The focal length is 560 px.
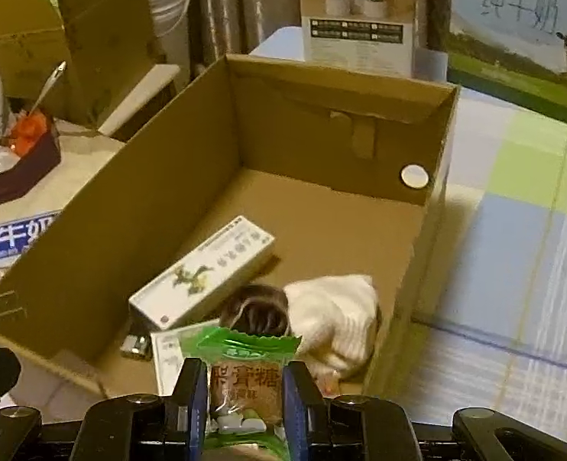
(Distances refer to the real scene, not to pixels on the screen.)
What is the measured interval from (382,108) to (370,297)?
0.535ft

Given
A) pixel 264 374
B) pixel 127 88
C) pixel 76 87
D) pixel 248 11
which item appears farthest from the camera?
pixel 248 11

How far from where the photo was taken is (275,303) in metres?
0.358

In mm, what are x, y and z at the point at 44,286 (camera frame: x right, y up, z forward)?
(-150, -35, 339)

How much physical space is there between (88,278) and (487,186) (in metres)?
0.382

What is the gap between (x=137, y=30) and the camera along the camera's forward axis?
55.39 inches

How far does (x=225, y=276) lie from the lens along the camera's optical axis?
433mm

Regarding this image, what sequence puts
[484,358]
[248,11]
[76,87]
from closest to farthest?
[484,358]
[76,87]
[248,11]

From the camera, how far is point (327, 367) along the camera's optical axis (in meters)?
0.378

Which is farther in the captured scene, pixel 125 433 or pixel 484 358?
pixel 484 358

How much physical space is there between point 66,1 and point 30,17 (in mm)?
87

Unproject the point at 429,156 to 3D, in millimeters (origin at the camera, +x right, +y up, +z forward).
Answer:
(127, 64, 484)

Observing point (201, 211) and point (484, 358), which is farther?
point (201, 211)

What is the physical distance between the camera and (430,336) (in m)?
0.420

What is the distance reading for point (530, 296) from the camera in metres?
0.438

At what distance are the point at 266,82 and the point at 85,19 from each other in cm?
86.5

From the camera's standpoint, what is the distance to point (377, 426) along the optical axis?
8.7cm

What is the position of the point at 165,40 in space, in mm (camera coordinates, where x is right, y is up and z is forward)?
(-344, 565, 1608)

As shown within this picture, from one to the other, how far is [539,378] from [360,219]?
214 millimetres

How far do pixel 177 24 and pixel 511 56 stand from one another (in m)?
1.247

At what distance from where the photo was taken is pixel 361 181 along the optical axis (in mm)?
529

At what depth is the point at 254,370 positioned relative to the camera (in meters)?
0.134

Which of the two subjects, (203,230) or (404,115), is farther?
(203,230)
